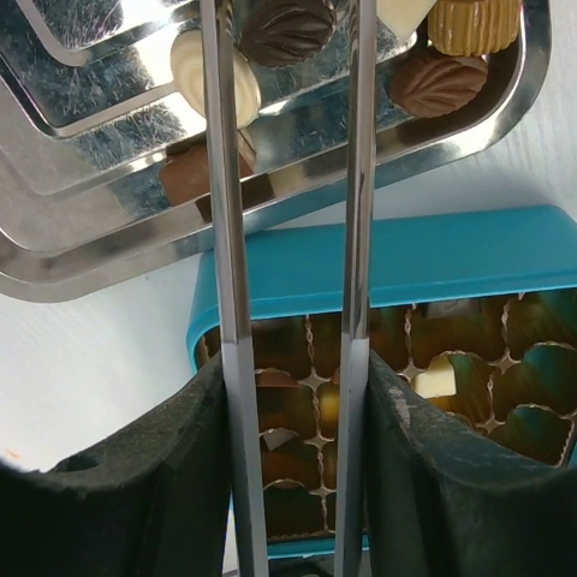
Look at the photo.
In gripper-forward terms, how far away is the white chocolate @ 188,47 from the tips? 4.0 inches
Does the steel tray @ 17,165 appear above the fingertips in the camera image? yes
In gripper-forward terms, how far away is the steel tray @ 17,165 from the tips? 3.8 inches
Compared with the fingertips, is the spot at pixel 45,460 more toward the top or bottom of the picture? bottom
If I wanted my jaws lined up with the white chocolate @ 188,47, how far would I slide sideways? left: 1.5 inches
